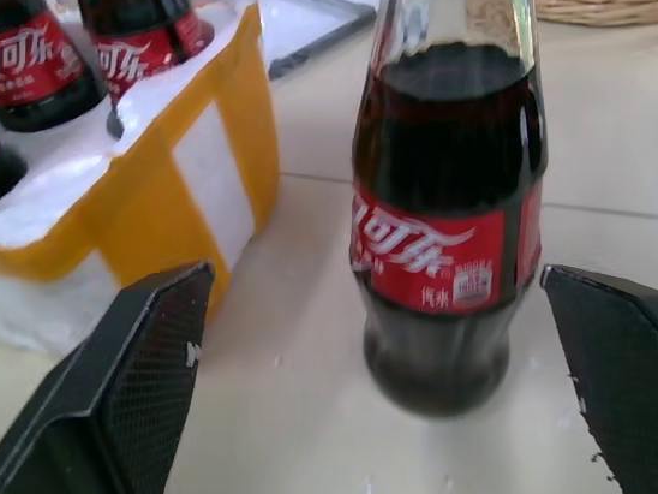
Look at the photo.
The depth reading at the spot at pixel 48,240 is 12 cm.
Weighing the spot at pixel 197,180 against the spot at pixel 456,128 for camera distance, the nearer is the spot at pixel 456,128.
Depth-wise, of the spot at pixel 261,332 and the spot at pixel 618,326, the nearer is the spot at pixel 618,326.
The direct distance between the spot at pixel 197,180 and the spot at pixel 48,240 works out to 7 cm.
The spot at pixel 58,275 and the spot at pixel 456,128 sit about 11 cm from each other.
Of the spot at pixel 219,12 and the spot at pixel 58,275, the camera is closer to the spot at pixel 58,275.
